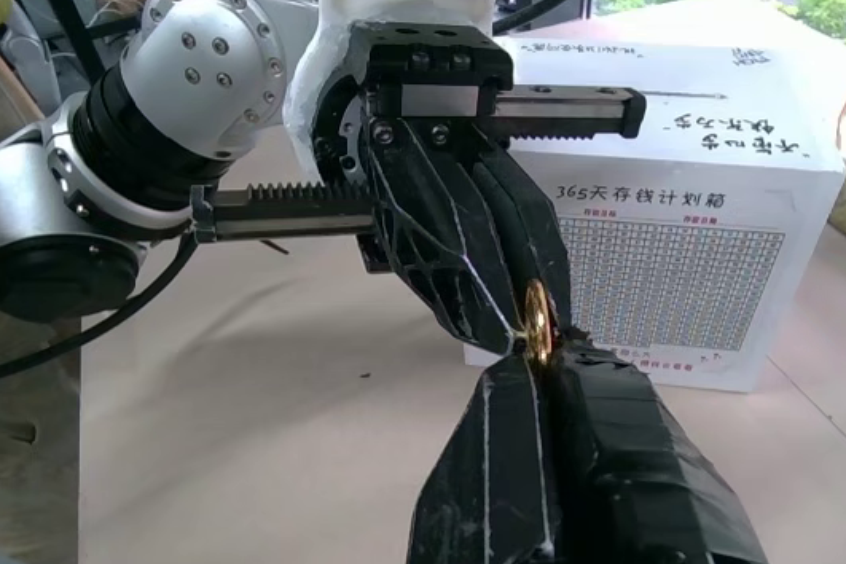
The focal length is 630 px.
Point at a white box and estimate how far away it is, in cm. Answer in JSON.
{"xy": [692, 222], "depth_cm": 33.0}
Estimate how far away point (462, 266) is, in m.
0.12
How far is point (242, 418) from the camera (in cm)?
36.0
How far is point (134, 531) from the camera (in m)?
0.31
